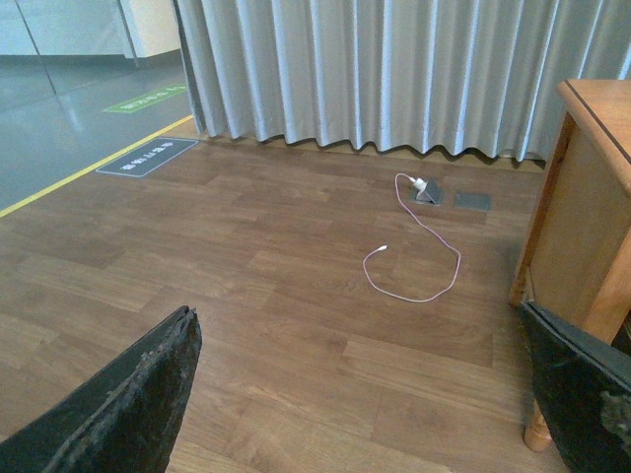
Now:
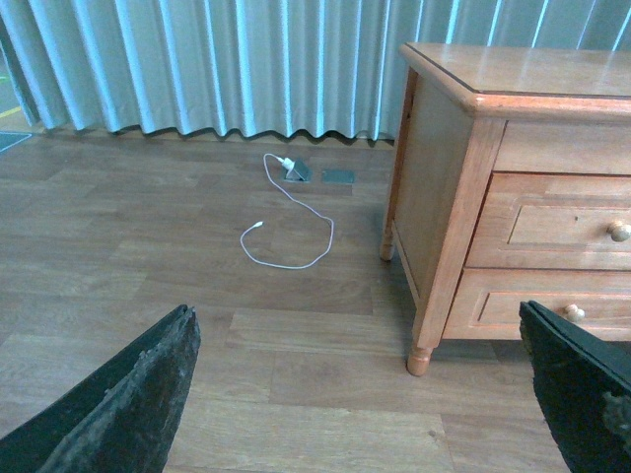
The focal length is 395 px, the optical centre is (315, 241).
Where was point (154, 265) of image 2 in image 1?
[282, 278]
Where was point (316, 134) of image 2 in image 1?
[454, 151]
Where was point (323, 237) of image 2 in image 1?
[448, 270]
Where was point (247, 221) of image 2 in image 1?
[372, 243]
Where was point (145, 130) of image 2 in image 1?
[288, 140]
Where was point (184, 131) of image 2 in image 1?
[323, 143]
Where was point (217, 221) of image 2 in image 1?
[343, 240]
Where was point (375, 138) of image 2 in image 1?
[520, 158]
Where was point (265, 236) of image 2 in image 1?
[388, 261]
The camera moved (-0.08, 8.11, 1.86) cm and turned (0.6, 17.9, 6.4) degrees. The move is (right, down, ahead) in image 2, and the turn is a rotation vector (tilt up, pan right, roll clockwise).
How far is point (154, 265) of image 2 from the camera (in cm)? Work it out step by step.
Match in image 1: (282, 278)
Lens distortion: small
Without the rotation = (282, 278) rotated by (-0.6, -17.9, -6.4) degrees = (155, 296)
Disparity in y = 296 - 265 = 31 px
Pixels from centre = 296 - 241 = 55 px
Depth = (focal length * move down - pixels from centre * move ahead) / disparity = (395 * 8.11 - 55 * 1.86) / 31 = (3203.45 - 102.3) / 31 = 3101.15 / 31 = 100.0 cm
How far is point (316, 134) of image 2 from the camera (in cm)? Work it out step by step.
Match in image 1: (454, 151)
Lens distortion: small
Without the rotation = (454, 151) rotated by (-0.6, -17.9, -6.4) degrees = (315, 153)
Disparity in y = 153 - 134 = 19 px
Pixels from centre = 153 - 241 = -88 px
Depth = (focal length * move down - pixels from centre * move ahead) / disparity = (395 * 8.11 - (-88) * 1.86) / 19 = (3203.45 - (-163.68)) / 19 = 3367.13 / 19 = 177.2 cm
